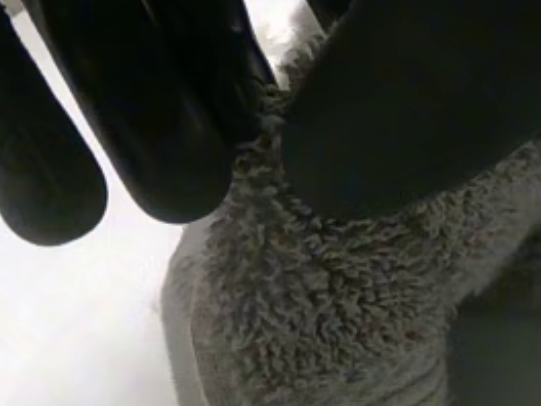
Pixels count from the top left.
Is the surface at (60, 335) in excess of 23 cm from the lens?
Yes.
Tell me the distance between the camera and the surface at (259, 7). In centimetres, please.
49.8 cm.
Can you tell if the surface at (134, 306) is closer to the camera than the surface at (470, 378)?
No.
Need depth of the surface at (119, 331) from the camera. In centimetres, please.
29.9 cm.
what depth is the surface at (142, 312) at
In centimetres, please.
30.2 cm.
Range to the surface at (132, 386)? In centimetres, please.
27.3 cm.
